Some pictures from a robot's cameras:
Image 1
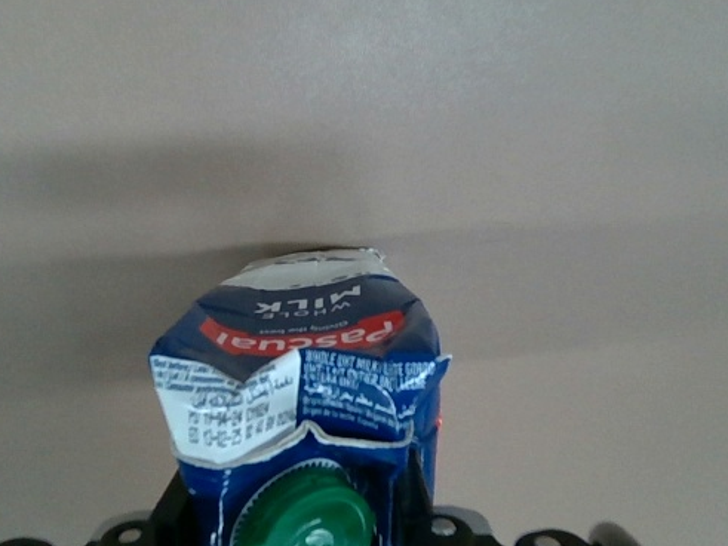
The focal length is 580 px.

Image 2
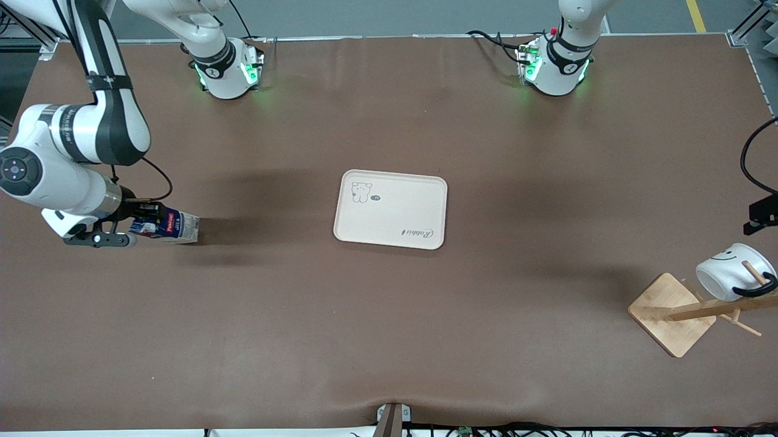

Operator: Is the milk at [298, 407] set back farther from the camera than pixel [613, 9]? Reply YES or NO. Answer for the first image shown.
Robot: NO.
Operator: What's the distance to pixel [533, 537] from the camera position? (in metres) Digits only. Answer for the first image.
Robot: 0.112
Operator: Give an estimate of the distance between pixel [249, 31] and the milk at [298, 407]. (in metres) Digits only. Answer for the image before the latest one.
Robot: 0.214
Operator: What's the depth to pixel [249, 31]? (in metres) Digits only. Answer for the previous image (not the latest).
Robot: 0.278
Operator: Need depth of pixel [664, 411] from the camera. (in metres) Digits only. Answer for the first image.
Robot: 0.371
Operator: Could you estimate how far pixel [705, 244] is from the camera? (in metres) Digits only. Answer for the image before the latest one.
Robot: 0.341
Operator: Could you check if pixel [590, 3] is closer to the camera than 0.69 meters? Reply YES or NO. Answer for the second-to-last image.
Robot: YES.
